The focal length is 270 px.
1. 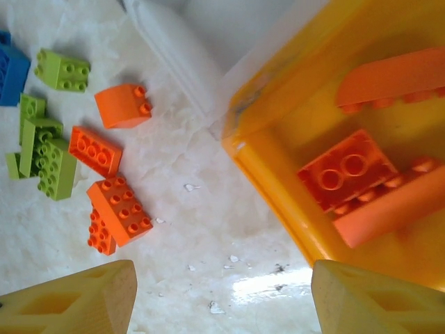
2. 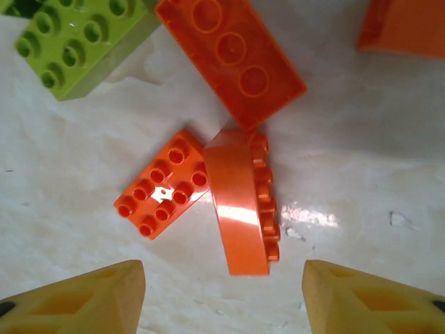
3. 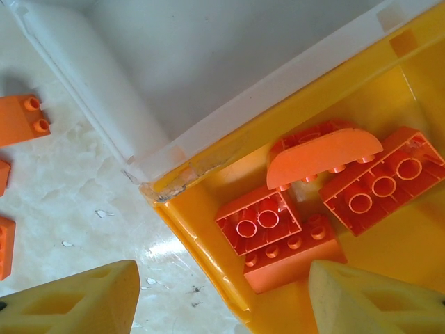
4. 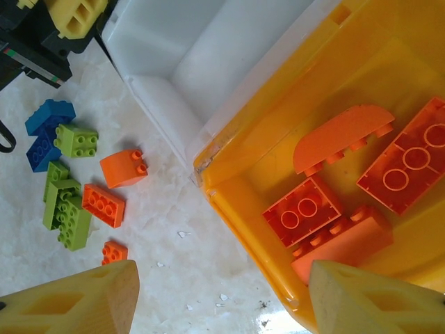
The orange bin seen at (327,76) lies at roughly 165mm from the camera.
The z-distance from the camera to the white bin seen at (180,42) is 236mm.
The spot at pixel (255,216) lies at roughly 211mm from the camera.
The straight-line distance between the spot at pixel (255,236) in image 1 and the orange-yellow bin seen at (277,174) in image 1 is 78mm.
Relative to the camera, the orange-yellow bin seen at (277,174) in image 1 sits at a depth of 165mm.
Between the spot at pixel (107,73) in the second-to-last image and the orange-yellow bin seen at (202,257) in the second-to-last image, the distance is 130mm.
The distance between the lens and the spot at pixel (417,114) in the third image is 163mm.
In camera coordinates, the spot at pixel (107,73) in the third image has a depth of 169mm.
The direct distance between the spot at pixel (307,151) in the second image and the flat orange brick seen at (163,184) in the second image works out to 75mm.
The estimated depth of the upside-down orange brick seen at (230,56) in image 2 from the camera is 113mm.
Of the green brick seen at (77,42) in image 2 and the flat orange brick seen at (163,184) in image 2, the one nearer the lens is the green brick.
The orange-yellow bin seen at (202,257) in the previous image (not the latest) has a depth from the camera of 172mm.
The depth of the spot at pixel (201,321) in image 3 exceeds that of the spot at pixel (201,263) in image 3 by 71mm.
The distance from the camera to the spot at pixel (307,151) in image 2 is 132mm.
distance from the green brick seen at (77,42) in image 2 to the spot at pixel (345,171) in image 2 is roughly 134mm
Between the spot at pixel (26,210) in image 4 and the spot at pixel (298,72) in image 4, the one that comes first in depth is the spot at pixel (298,72) in image 4.
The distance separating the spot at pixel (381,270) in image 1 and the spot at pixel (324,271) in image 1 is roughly 80mm.
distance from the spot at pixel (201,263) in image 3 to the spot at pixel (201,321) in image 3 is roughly 104mm
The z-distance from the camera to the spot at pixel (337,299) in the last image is 73mm.
